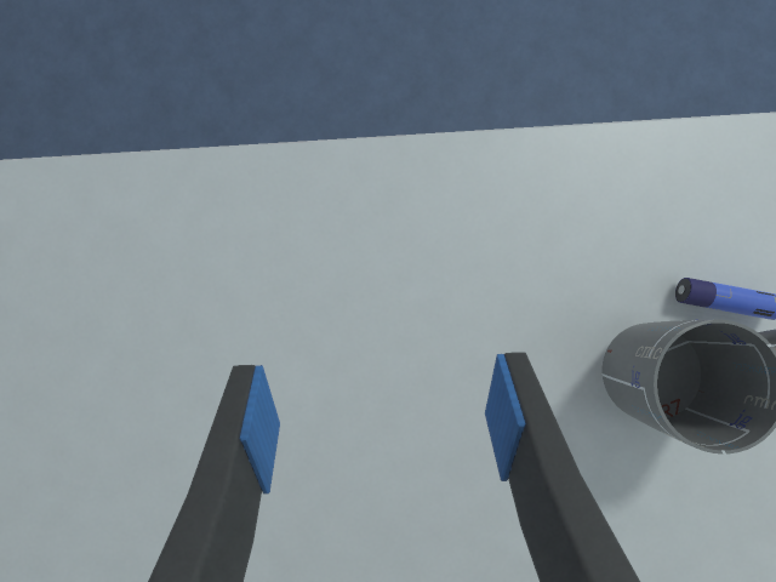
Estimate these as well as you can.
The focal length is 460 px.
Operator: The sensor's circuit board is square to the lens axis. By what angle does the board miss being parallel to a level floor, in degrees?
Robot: Approx. 3°
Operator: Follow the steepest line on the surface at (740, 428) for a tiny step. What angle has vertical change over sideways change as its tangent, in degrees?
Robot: Approx. 89°
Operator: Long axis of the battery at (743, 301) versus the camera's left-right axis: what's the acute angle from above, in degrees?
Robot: Approx. 11°
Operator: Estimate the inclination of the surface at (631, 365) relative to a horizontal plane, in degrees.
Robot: Approx. 88°
